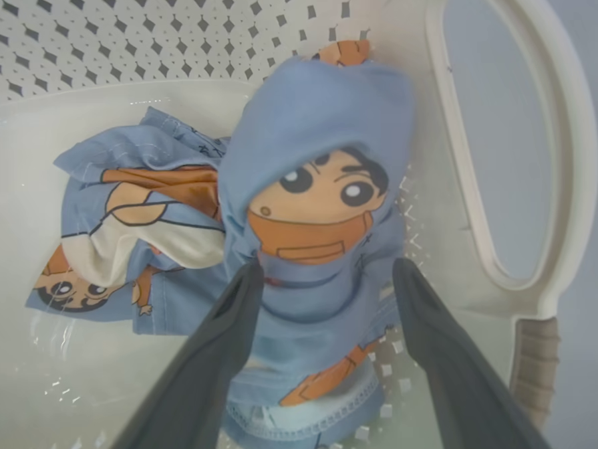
Input: Tell me the distance between the camera and the spot at (570, 334).
[A] 0.537 metres
[B] 0.277 metres
Output: B
Input: Tell me how far into the scene the spot at (532, 121) sits, measured from the camera.
[A] 0.197 metres
[B] 0.280 metres
Output: B
Input: How far is the spot at (160, 347) from me, looking through this camera?
[A] 0.226 metres
[B] 0.125 metres
Output: A
Input: Work out how far the spot at (63, 383) is from the spot at (160, 347).
[A] 0.037 metres
[B] 0.061 metres
Output: B
Input: Depth to the spot at (16, 269), please.
[A] 0.098 metres
[B] 0.217 metres
[C] 0.146 metres
Output: B
Input: From this vantage point, how far off is the spot at (45, 379)?
[A] 0.961 metres
[B] 0.218 metres
[C] 0.458 metres
[D] 0.104 metres
Output: B
